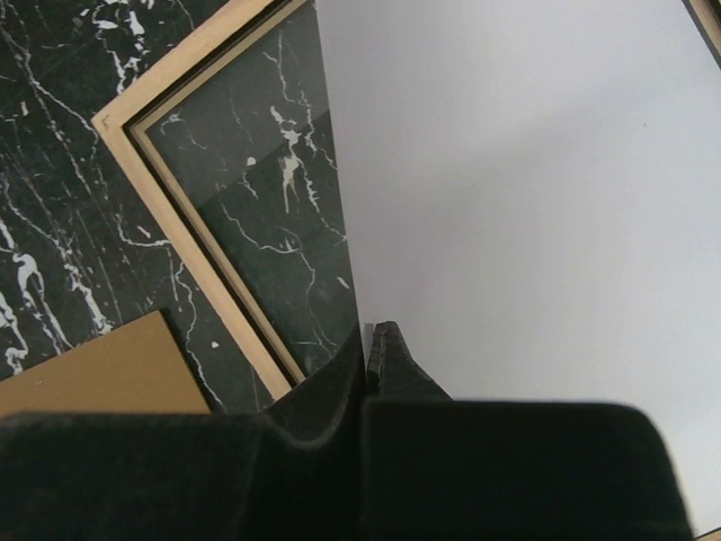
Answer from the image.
Estimate how far from the lens pixel [65, 225] is. Pixel [65, 225] sits about 35.2 cm away.
Which has more distance from the camera: pixel [451, 167] or pixel [69, 87]? Pixel [69, 87] is more distant.
I want the one farther from the camera, pixel [655, 463] or pixel [451, 152]. Pixel [451, 152], I'd say.
